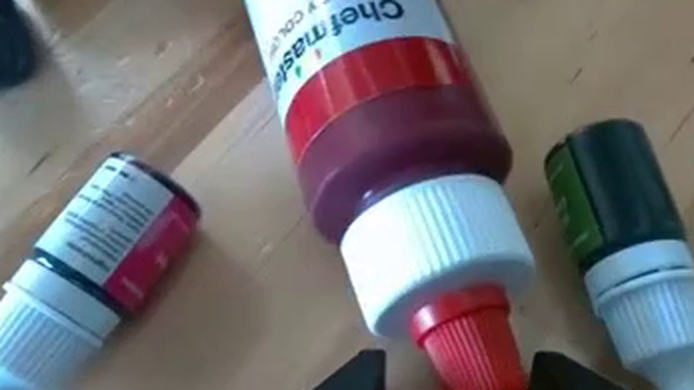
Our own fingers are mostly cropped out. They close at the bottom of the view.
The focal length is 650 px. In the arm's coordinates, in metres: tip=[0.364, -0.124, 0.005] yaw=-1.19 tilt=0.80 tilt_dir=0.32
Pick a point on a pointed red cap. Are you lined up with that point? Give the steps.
Pointed red cap: at (479, 359)
Going straight down, the gripper lands at: (470, 386)
Error right in the picture ≈ -0.002 m
Error up in the picture ≈ -0.001 m
Picture right, in the arm's axes = (cos(yaw), sin(yaw)) = (cos(-1.19), sin(-1.19)) = (0.372, -0.928)
Picture up, in the arm's axes = (-sin(yaw), cos(yaw)) = (0.928, 0.372)
Move = error right · picture right + error up · picture up = -0.002 · (0.372, -0.928) + (-0.001) · (0.928, 0.372) = (-0.002, 0.001) m
New position = tip + move = (0.364, -0.124) + (-0.002, 0.001) = (0.362, -0.123) m
Length of the move = √((-0.002)² + 0.001²) = 0.002 m
Lined up (within 0.02 m)? 0.002 < 0.02, so yes
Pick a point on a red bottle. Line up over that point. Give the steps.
Red bottle: at (365, 89)
Going straight down, the gripper lands at: (470, 386)
Error right in the picture ≈ -0.019 m
Error up in the picture ≈ 0.037 m
Picture right, in the arm's axes = (cos(yaw), sin(yaw)) = (cos(-1.19), sin(-1.19)) = (0.372, -0.928)
Picture up, in the arm's axes = (-sin(yaw), cos(yaw)) = (0.928, 0.372)
Move = error right · picture right + error up · picture up = -0.019 · (0.372, -0.928) + 0.037 · (0.928, 0.372) = (0.027, 0.031) m
New position = tip + move = (0.364, -0.124) + (0.027, 0.031) = (0.391, -0.093) m
Length of the move = √(0.027² + 0.031²) = 0.041 m
Lined up already (within 0.02 m)? 0.041 ≥ 0.02, so no
